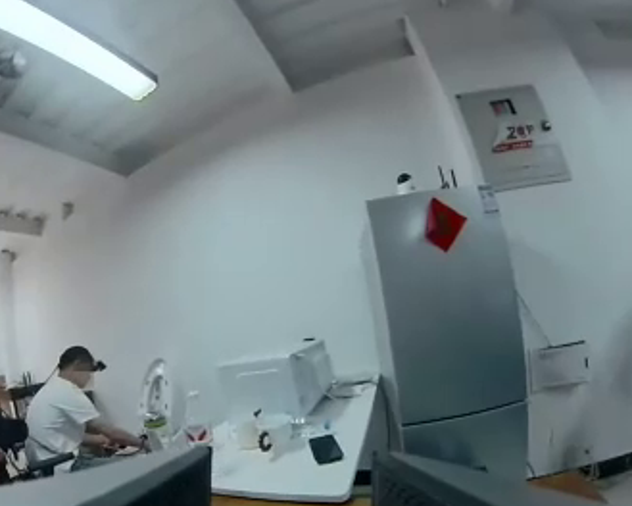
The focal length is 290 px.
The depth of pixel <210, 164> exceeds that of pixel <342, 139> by 0.3 meters.
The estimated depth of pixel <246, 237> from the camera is 1.9 meters.
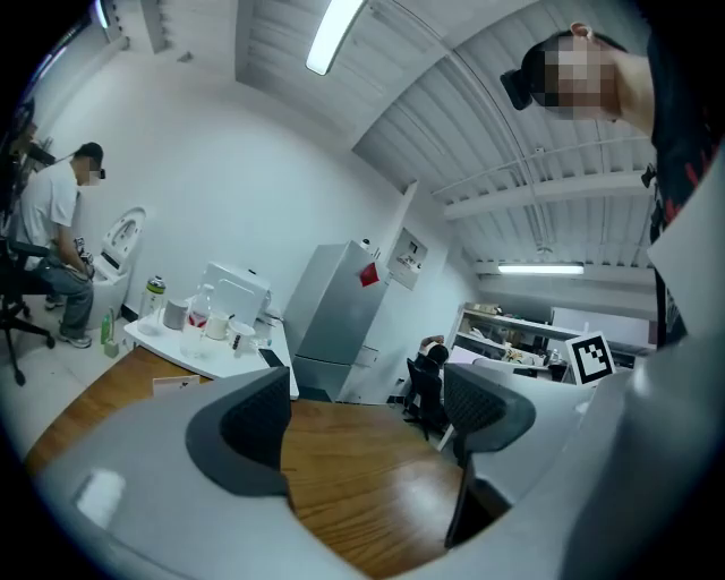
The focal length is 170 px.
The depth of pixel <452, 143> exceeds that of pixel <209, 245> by 0.2 meters.
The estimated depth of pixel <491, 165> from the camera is 1.3 meters.
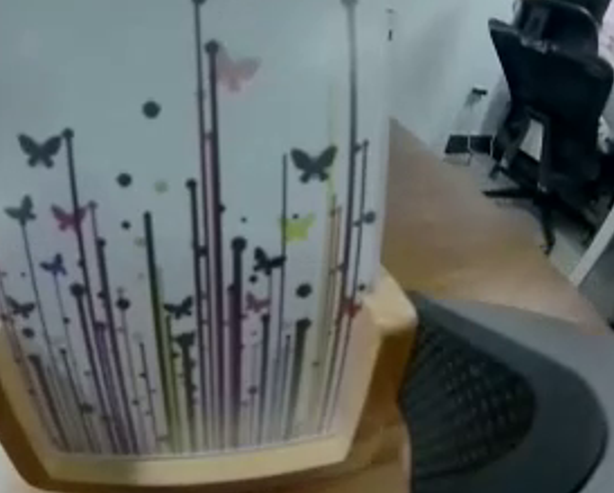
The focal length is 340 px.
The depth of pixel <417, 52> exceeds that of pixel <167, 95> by 1.3 meters.
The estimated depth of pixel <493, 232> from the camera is 0.3 meters.
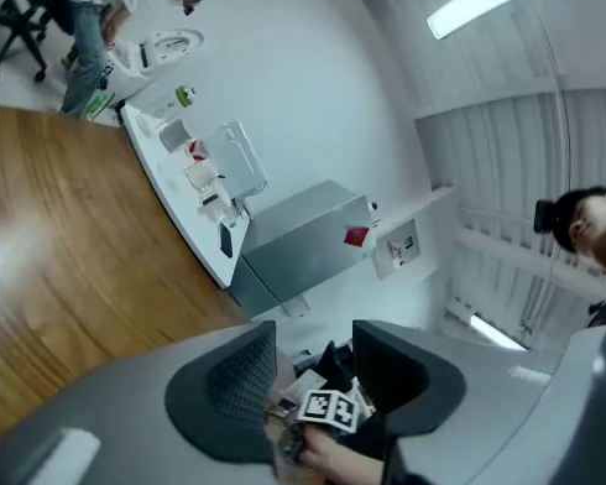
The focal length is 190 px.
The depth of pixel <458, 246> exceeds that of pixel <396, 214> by 0.3 meters.
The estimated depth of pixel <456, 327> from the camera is 2.7 meters.
